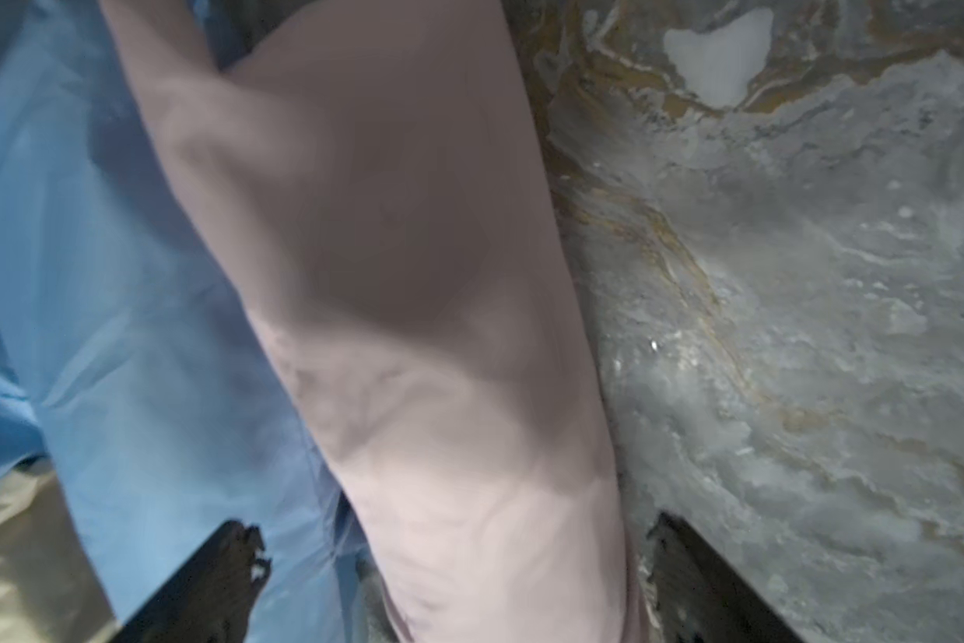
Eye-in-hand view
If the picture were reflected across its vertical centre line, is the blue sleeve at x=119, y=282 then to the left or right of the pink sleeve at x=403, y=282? right
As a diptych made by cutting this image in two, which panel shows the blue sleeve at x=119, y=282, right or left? left
